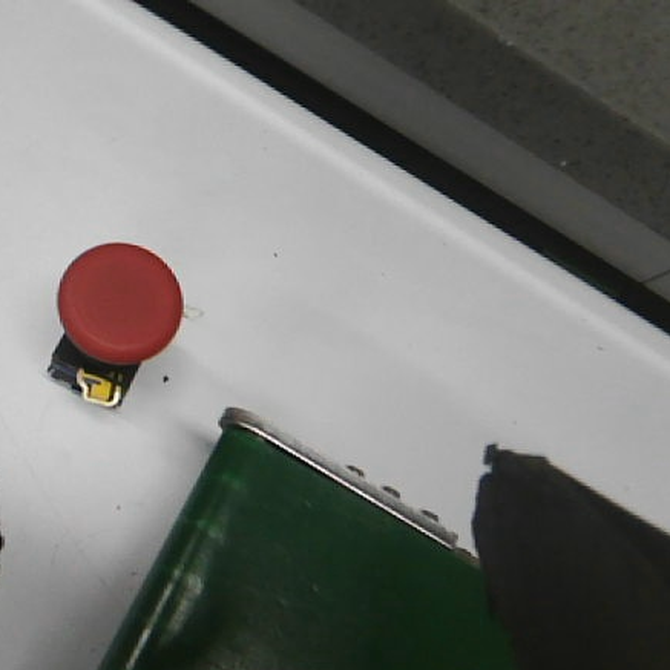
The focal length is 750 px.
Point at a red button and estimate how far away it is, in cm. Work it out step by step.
Pixel: (120, 299)
Edge pixels: (59, 303), (181, 303)
Size in pixels = 181 - 59 = 122 px
Actual size ≈ 3.7 cm
Distance from the camera = focal length · actual size / size in pixels = 750 · 3.7 / 122 = 22.7 cm
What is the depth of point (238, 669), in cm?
21.6
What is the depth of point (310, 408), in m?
0.316
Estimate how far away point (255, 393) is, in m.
0.312
